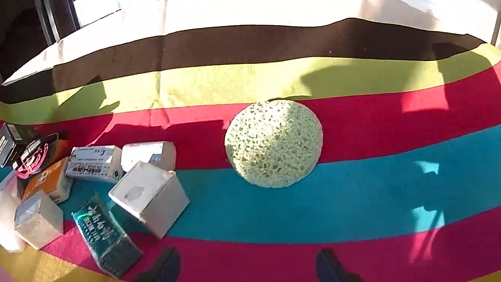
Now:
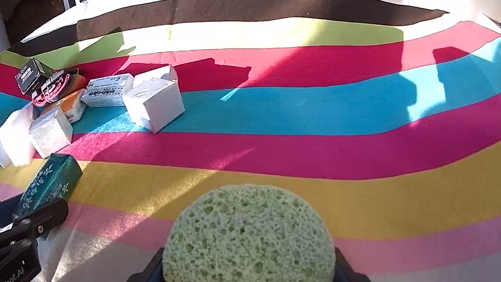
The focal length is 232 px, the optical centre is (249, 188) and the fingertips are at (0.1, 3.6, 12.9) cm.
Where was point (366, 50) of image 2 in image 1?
[401, 100]
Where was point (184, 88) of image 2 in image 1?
[183, 166]
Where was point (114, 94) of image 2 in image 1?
[100, 174]
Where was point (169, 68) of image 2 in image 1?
[162, 144]
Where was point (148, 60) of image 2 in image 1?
[135, 121]
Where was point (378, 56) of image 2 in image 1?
[418, 110]
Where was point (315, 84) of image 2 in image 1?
[345, 156]
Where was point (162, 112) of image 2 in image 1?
[164, 214]
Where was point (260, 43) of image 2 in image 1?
[271, 93]
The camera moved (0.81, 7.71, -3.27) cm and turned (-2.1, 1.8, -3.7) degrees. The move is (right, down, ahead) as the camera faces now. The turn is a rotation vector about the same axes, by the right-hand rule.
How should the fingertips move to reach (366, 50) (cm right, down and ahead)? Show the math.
Same point in image 1: (401, 100)
Lens distortion: too large to triangulate
Estimated depth: about 20.1 cm
Right of the camera: about 13.1 cm
Down from the camera: about -15.4 cm
Offset = (right, down, depth) - fingertips = (13.1, -15.4, 20.1) - (0.1, 3.6, 12.9) = (13.0, -19.0, 7.2) cm
If I closed now, would that point be between the fingertips? no
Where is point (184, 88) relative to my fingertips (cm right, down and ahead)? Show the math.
Same point in image 1: (183, 166)
Lens distortion: too large to triangulate
Estimated depth: about 23.4 cm
Right of the camera: about -7.2 cm
Down from the camera: about -11.1 cm
Offset = (right, down, depth) - fingertips = (-7.2, -11.1, 23.4) - (0.1, 3.6, 12.9) = (-7.3, -14.7, 10.5) cm
If I closed now, would that point be between the fingertips? no
